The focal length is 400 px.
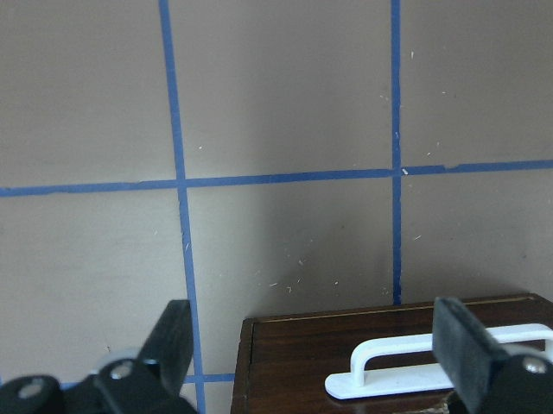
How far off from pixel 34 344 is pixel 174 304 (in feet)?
1.426

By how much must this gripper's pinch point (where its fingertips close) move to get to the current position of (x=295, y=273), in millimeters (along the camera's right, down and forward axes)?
(2, 40, 308)

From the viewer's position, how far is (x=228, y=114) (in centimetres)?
43.7

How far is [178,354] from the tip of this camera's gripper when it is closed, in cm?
5.6

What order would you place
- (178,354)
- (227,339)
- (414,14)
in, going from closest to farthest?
(178,354) < (414,14) < (227,339)

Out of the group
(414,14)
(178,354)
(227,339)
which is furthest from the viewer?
(227,339)

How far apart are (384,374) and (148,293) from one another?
0.277m

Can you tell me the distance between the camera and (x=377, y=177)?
0.453 m

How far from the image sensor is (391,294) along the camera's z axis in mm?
475

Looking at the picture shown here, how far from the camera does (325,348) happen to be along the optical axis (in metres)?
0.392

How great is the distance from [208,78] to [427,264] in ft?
1.059

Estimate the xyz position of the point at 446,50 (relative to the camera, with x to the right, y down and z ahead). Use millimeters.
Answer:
(175, -167, 434)

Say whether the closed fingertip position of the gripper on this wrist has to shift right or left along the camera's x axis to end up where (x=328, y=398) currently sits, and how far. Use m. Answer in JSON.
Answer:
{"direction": "right", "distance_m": 0.025}

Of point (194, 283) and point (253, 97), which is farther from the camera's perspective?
point (194, 283)

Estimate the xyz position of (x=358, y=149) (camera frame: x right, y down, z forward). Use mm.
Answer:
(83, -62, 447)

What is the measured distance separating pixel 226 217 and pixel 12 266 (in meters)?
0.249

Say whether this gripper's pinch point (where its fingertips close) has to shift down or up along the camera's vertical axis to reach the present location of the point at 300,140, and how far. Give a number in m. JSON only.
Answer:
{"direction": "up", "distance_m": 0.111}

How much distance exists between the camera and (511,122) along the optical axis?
0.448 m

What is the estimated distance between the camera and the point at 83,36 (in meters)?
0.419

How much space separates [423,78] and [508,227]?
0.652ft

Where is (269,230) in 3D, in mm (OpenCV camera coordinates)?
(-16, 28, 458)

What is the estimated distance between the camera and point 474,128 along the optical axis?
44.8cm

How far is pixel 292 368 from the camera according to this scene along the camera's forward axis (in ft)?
1.189

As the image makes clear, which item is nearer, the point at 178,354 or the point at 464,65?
the point at 178,354

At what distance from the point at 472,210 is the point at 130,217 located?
388 mm

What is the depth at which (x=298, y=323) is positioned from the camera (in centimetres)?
44.7

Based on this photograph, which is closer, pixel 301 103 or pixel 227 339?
pixel 301 103
